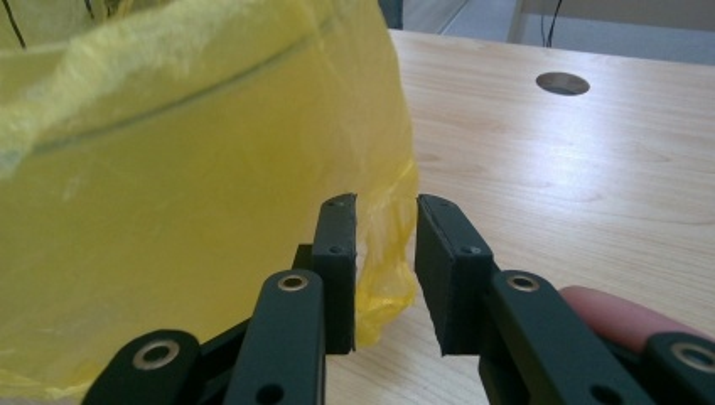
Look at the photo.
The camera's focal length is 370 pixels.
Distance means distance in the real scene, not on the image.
The direct distance between the spot at pixel x=685, y=216 and the spot at pixel x=702, y=252 works out to 2.9 cm.
Judging by eye, the spot at pixel x=331, y=243 is 8.0 cm from the camera.
From where the picture was taken, the spot at pixel x=702, y=252 is about 21.8 cm away.
The camera sees the spot at pixel x=553, y=245 at a depth of 22.8 cm.
The picture puts the spot at pixel x=685, y=216 at a depth of 23.8 cm.
As the crow flies, the spot at pixel x=626, y=49 to the spot at pixel x=698, y=262 is 195.3 cm.
The spot at pixel x=553, y=245 and the spot at pixel x=370, y=351 are 13.3 cm apart.
Of the spot at pixel x=626, y=49 and the spot at pixel x=370, y=351, nearest the camera position is the spot at pixel x=370, y=351.
